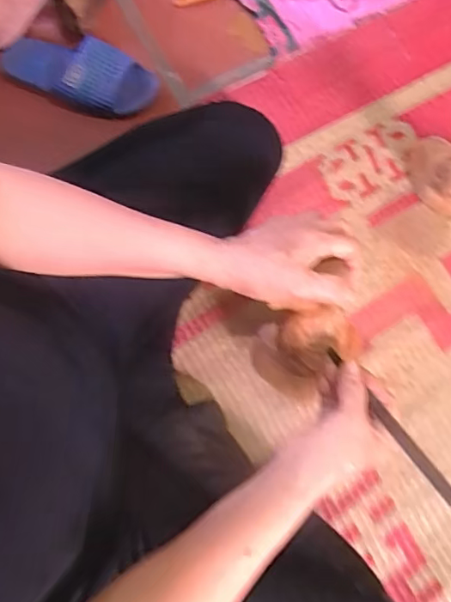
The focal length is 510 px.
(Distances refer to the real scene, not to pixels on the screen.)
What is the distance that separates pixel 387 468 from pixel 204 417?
211 millimetres

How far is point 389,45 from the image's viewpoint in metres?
0.67

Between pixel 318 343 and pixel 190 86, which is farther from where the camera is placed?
pixel 190 86

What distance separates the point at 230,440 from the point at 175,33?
0.55m

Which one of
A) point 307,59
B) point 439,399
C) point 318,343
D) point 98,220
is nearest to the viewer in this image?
point 98,220

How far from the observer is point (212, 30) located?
702 mm

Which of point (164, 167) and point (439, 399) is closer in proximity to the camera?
point (164, 167)

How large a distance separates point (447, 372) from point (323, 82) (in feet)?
1.35

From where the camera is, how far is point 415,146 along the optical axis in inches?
25.27

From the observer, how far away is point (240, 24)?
69.6 centimetres

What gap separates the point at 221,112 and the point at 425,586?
54.8 centimetres

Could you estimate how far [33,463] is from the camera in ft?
1.05

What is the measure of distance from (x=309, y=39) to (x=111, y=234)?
463mm

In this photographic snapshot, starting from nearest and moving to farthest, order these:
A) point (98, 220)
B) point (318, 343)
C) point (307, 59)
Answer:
1. point (98, 220)
2. point (318, 343)
3. point (307, 59)

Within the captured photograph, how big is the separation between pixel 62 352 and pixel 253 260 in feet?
0.52

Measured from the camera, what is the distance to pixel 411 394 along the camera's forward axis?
24.35 inches

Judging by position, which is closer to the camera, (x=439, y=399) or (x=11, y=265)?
(x=11, y=265)

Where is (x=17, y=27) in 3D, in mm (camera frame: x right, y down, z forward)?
(-303, -397, 707)

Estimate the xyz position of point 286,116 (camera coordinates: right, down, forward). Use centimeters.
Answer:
(8.5, -25.9, 68.2)

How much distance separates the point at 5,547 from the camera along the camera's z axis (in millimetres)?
279

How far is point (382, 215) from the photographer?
0.65 metres

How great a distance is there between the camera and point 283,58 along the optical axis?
0.68 meters

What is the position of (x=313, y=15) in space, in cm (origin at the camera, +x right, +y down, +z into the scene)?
(12.9, -42.3, 68.9)
